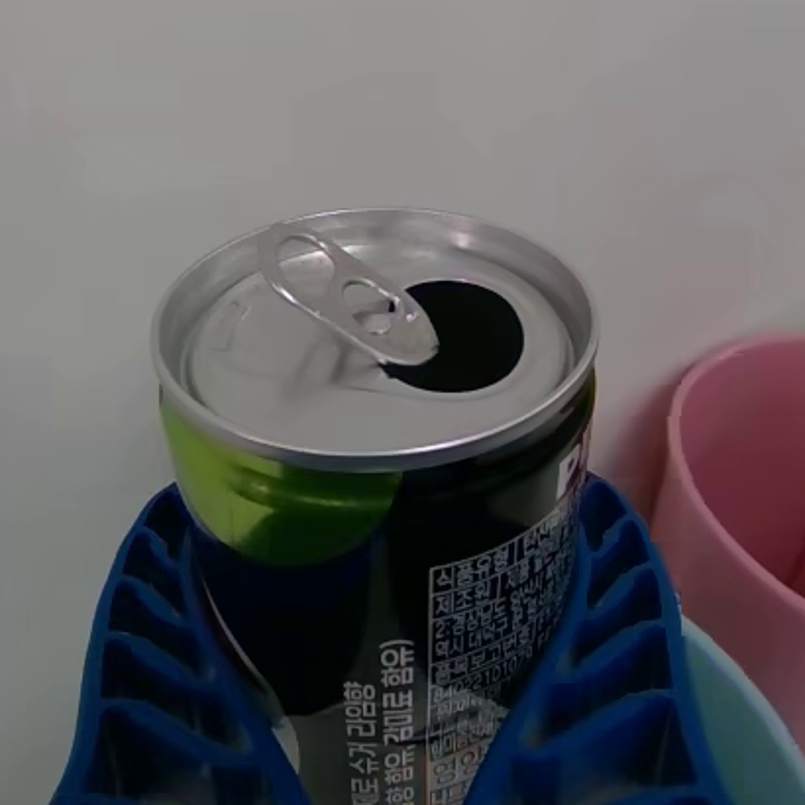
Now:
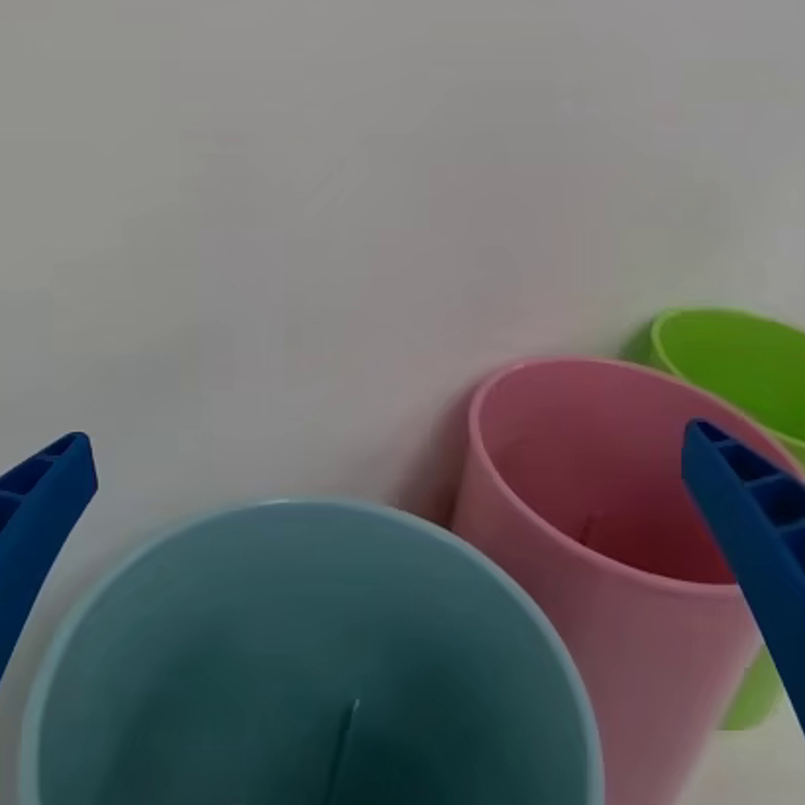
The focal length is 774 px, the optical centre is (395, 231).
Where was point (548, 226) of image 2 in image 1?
[761, 188]
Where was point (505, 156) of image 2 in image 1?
[702, 111]
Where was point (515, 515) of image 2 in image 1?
[729, 565]
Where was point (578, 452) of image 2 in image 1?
[803, 447]
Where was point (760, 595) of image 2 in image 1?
on the gripper
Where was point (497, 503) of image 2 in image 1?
[705, 545]
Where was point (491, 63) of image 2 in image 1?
out of view
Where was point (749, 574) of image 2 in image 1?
on the gripper
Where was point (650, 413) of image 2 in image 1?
out of view
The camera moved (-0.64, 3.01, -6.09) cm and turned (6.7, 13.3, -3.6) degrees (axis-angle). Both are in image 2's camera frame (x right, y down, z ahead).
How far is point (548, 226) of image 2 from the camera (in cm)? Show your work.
Same point in image 1: (761, 188)
Lens distortion: small
Without the rotation = (761, 188) rotated by (-6.7, -13.3, 3.6) degrees = (559, 295)
Shift in y = 295 − 226 = 69 px
Pixels from centre = 295 − 231 = 64 px
Depth = (focal length × move down − pixels from centre × move ahead) / shift = (774 × 3.01 − 64 × (-6.09)) / 69 = (2329.74 − (-389.76)) / 69 = 2719.5 / 69 = 39.4 cm
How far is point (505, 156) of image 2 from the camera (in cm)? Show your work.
Same point in image 1: (702, 111)
Lens distortion: small
Without the rotation = (702, 111) rotated by (-6.7, -13.3, 3.6) degrees = (510, 220)
Shift in y = 220 − 156 = 64 px
Pixels from centre = 220 − 231 = -11 px
Depth = (focal length × move down − pixels from centre × move ahead) / shift = (774 × 3.01 − (-11) × (-6.09)) / 64 = (2329.74 − 66.99) / 64 = 2262.75 / 64 = 35.4 cm
